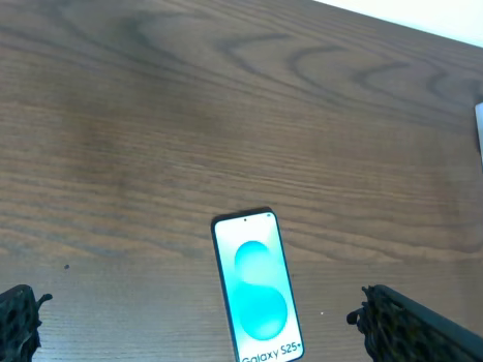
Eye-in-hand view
What's the approach distance from the fingertips to the phone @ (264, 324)? Tell me briefly. Answer: Roughly 17.6 centimeters.
left or right of the gripper, the phone? Tell me briefly. Answer: Confirmed: right.
